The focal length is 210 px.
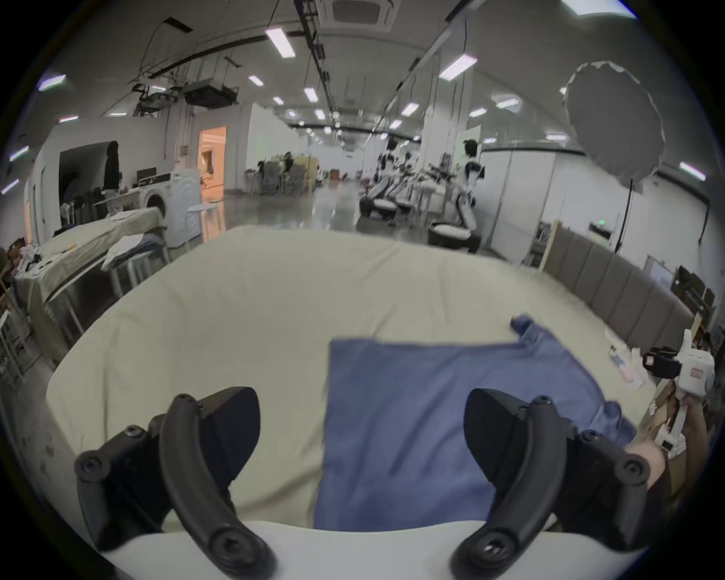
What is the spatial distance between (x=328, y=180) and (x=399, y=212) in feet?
12.199

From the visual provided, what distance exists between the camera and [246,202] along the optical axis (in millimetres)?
4621

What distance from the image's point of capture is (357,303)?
0.516m

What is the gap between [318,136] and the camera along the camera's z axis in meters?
6.686

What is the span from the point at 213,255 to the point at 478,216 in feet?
14.368

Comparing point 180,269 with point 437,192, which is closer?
point 180,269

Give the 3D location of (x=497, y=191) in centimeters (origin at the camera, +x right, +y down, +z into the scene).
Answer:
(239.7, -177.6, 307.9)

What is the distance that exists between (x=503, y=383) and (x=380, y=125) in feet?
29.415

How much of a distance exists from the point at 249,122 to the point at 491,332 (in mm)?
7887

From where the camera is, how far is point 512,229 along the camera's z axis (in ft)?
8.994

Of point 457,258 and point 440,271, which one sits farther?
point 457,258

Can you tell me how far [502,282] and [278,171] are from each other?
265.74 inches

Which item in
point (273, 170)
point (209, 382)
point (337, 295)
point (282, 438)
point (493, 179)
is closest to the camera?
point (282, 438)

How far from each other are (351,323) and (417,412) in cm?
22.6

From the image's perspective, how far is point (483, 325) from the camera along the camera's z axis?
501 millimetres

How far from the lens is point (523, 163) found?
7.606 feet

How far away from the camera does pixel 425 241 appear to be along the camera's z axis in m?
3.061

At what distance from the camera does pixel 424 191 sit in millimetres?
3702

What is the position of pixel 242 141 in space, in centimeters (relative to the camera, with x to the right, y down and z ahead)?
(-382.2, -476.5, 502.8)

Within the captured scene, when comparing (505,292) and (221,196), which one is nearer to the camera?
(505,292)

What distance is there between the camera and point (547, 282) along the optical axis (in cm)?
96.2

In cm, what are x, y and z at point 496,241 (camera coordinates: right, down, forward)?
(229.5, -85.3, 316.9)

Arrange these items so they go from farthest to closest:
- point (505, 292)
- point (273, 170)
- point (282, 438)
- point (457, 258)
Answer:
1. point (273, 170)
2. point (457, 258)
3. point (505, 292)
4. point (282, 438)
